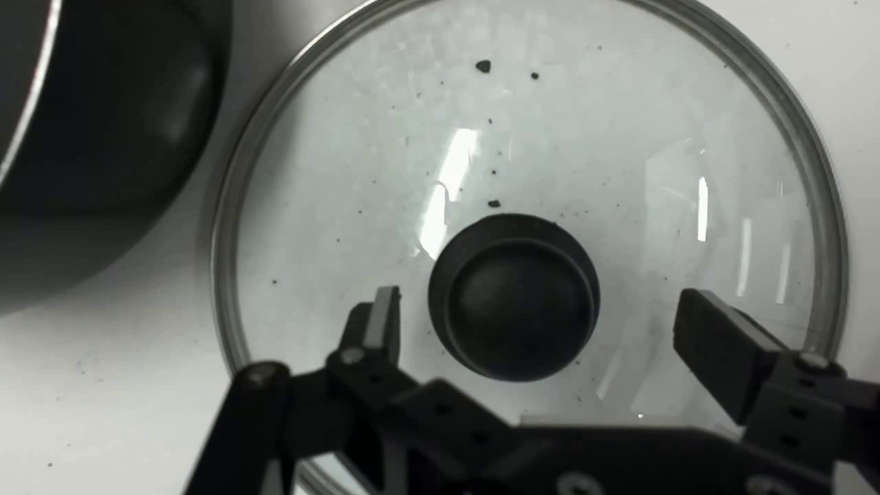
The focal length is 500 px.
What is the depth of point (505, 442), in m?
0.084
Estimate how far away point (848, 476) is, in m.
0.198
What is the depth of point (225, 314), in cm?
22.6
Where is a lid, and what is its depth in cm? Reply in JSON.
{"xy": [518, 159], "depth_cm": 20.7}
